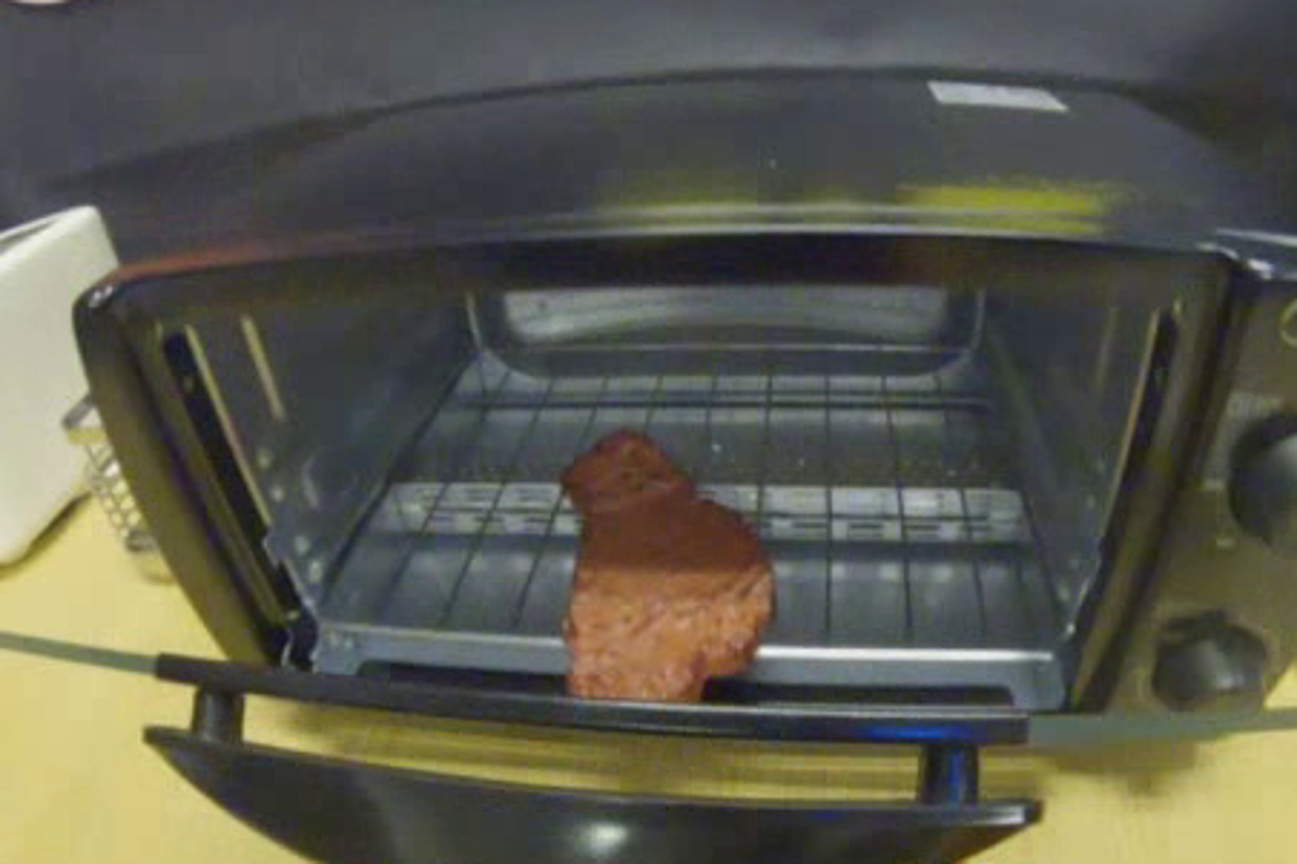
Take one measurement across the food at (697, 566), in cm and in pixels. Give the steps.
Physical size ≈ 5.8 cm
Edge pixels: (575, 566), (770, 566)
Size in pixels = 770 − 575 = 195 px
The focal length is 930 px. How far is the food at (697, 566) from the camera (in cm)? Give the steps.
Distance from the camera = focal length × physical size ÷ size in pixels = 930 × 5.8 ÷ 195 = 27.7 cm
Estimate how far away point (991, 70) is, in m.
0.464
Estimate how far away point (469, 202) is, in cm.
21.7
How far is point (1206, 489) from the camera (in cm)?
20.6
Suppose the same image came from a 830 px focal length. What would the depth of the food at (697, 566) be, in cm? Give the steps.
Distance from the camera = focal length × physical size ÷ size in pixels = 830 × 5.8 ÷ 195 = 24.7 cm
